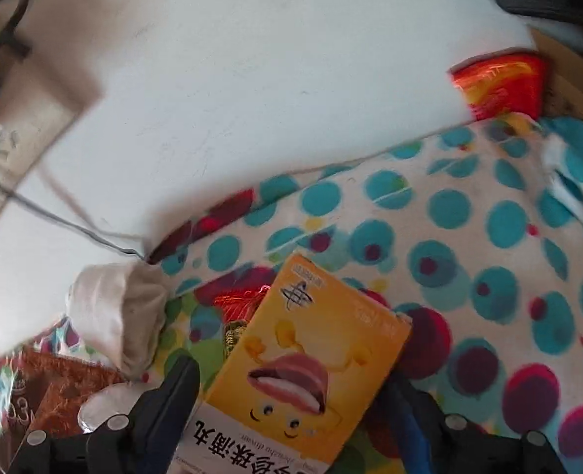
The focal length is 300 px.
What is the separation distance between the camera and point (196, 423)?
8.5 cm

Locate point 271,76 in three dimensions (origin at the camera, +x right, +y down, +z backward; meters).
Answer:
(-0.009, -0.081, -0.137)

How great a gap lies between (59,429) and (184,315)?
0.349 ft

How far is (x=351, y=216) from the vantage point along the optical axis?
163 millimetres

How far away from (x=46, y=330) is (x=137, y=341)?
0.666 ft

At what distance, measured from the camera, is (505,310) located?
0.10m

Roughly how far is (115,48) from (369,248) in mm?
157

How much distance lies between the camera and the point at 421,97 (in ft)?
0.52

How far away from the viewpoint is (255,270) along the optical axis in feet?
0.55

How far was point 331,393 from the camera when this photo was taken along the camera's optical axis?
95 millimetres

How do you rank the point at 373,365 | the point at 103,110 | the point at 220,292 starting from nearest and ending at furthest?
the point at 373,365 → the point at 103,110 → the point at 220,292

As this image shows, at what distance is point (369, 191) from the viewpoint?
16.7 centimetres

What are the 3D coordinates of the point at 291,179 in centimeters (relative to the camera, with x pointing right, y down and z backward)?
(0.0, -3.6, -18.8)

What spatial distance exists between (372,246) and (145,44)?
147 millimetres

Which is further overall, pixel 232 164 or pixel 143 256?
pixel 143 256

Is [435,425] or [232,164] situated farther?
[232,164]

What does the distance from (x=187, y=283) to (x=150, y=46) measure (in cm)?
14.0

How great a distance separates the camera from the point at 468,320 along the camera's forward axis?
112mm

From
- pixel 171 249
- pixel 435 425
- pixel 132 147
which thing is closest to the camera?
pixel 435 425

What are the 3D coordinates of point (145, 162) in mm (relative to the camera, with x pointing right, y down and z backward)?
(-81, -45, -155)

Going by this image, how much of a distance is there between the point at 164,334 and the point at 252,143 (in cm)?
12.6

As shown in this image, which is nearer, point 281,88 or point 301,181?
point 281,88

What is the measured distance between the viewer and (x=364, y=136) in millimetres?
177
